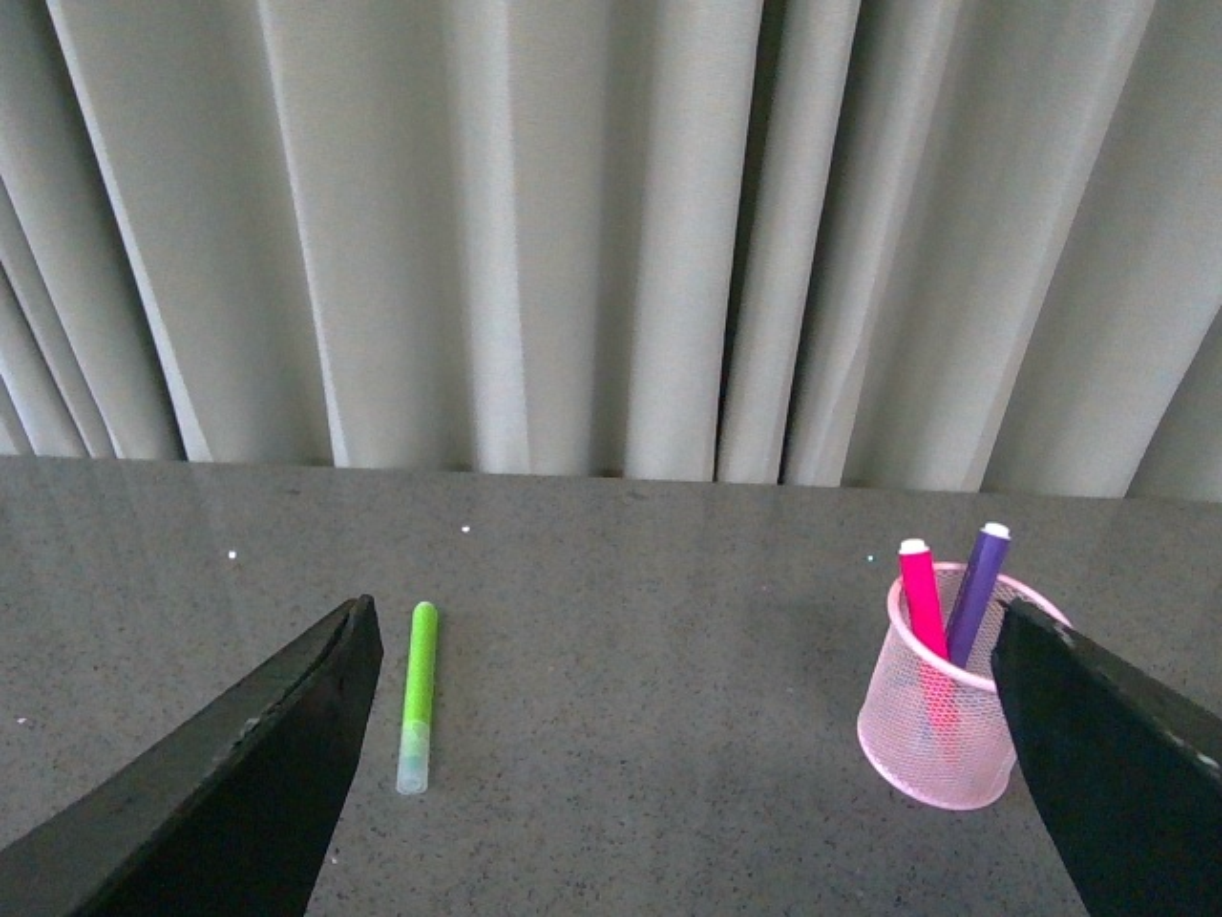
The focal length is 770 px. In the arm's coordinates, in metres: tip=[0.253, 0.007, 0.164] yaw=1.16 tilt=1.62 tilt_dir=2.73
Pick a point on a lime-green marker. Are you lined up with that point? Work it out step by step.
Lime-green marker: pixel (417, 696)
Spot straight below the gripper: below the picture
Error right in the picture ≈ -0.109 m
Error up in the picture ≈ 0.240 m
Picture right, in the arm's axes = (cos(yaw), sin(yaw)) = (cos(1.16), sin(1.16)) = (0.399, 0.917)
Picture up, in the arm's axes = (-sin(yaw), cos(yaw)) = (-0.917, 0.399)
Move = error right × picture right + error up × picture up = -0.109 × (0.399, 0.917) + 0.240 × (-0.917, 0.399) = (-0.264, -0.004) m
Goal = tip + move = (0.253, 0.007) + (-0.264, -0.004) = (-0.011, 0.003) m
Length of the move = √((-0.264)² + (-0.004)²) = 0.264 m
Lined up (within 0.02 m)? 0.264 ≥ 0.02, so no
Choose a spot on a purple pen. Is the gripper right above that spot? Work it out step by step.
Purple pen: pixel (990, 545)
Spot straight below the gripper: below the picture
Error right in the picture ≈ 0.187 m
Error up in the picture ≈ 0.240 m
Picture right, in the arm's axes = (cos(yaw), sin(yaw)) = (cos(1.16), sin(1.16)) = (0.399, 0.917)
Picture up, in the arm's axes = (-sin(yaw), cos(yaw)) = (-0.917, 0.399)
Move = error right × picture right + error up × picture up = 0.187 × (0.399, 0.917) + 0.240 × (-0.917, 0.399) = (-0.145, 0.267) m
Goal = tip + move = (0.253, 0.007) + (-0.145, 0.267) = (0.108, 0.274) m
Length of the move = √((-0.145)² + 0.267²) = 0.304 m
Lined up (within 0.02 m)? 0.304 ≥ 0.02, so no
